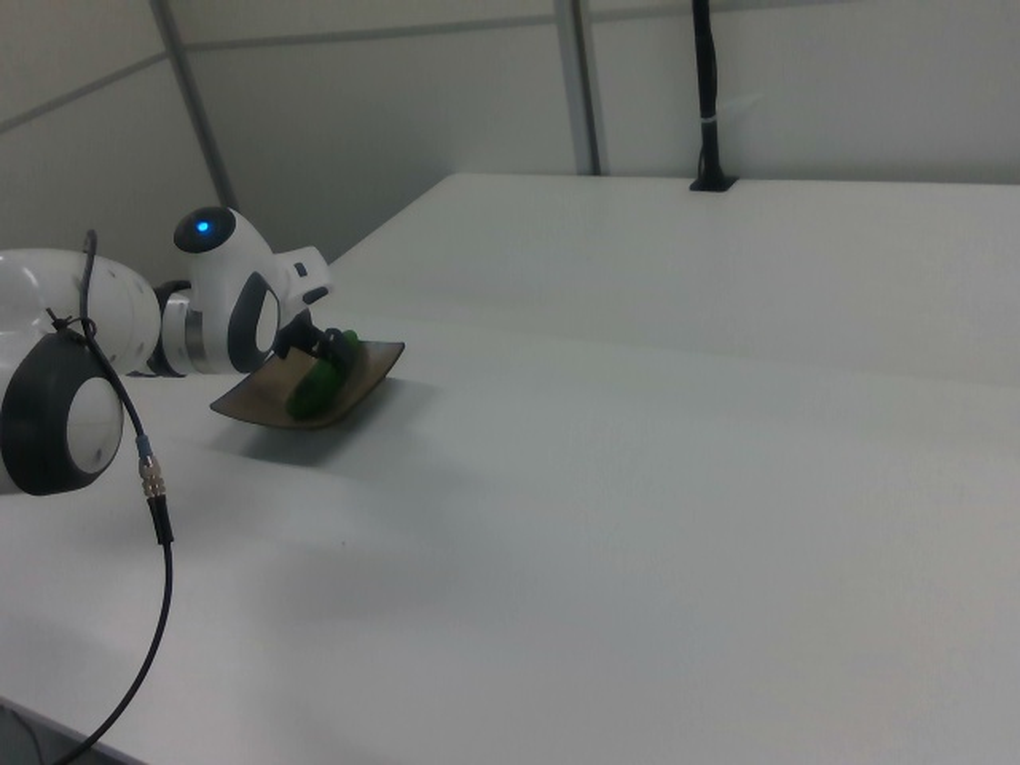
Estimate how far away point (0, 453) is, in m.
0.646
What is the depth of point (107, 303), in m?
0.784
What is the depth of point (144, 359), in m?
0.848
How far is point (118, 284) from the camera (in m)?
0.808
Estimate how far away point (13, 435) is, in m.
0.643
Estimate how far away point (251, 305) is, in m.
1.052
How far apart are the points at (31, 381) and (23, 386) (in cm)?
0.6
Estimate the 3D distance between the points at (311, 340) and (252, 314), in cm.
20.9
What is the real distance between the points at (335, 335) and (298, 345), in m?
0.054
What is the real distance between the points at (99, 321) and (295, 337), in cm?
45.8
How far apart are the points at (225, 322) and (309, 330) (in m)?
0.220
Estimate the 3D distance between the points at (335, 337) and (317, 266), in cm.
10.9
